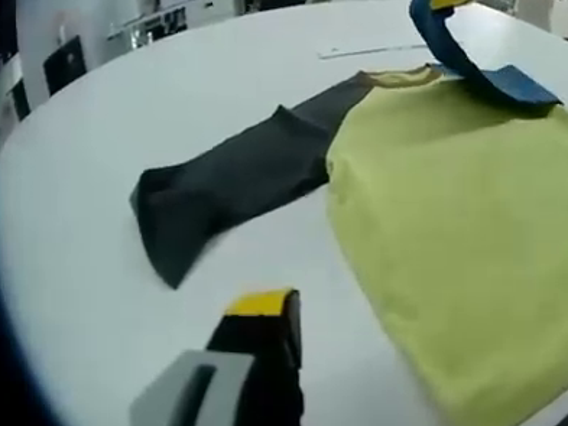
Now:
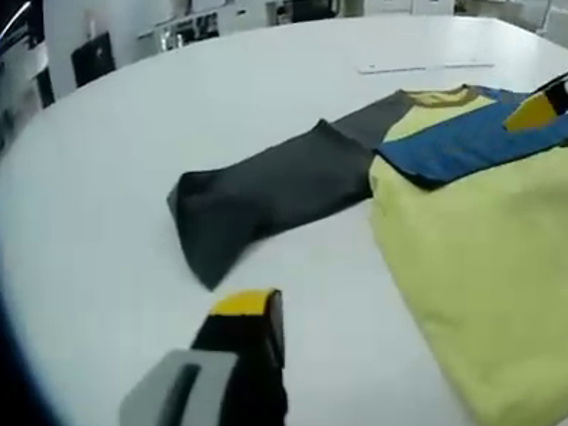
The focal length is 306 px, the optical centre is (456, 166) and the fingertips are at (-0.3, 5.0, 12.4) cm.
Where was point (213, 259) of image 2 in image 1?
[175, 257]
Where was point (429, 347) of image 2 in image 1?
[391, 337]
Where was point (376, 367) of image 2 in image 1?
[338, 360]
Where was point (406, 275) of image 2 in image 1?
[364, 261]
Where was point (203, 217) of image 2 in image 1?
[164, 214]
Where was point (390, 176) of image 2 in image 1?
[347, 159]
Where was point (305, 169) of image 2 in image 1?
[263, 158]
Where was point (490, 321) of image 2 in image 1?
[453, 307]
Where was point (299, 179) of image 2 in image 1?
[257, 169]
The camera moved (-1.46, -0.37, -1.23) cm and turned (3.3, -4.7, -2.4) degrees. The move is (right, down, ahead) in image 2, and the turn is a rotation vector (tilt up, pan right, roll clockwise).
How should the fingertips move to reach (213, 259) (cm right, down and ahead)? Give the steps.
In image 1: (175, 257)
Lens distortion: too large to triangulate
Depth ~ 18.1 cm
Right of the camera ~ -19.7 cm
Down from the camera ~ 7.6 cm
Offset = (right, down, depth) - fingertips = (-19.7, 7.6, 18.1) - (-0.3, 5.0, 12.4) = (-19.4, 2.6, 5.7) cm
If I closed now, would that point be between the fingertips? no
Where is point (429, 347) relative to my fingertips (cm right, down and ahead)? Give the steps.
In image 1: (391, 337)
Lens distortion: too large to triangulate
Depth ~ 17.1 cm
Right of the camera ~ -1.7 cm
Down from the camera ~ 11.6 cm
Offset = (right, down, depth) - fingertips = (-1.7, 11.6, 17.1) - (-0.3, 5.0, 12.4) = (-1.4, 6.6, 4.7) cm
If I closed now, would that point be between the fingertips? no
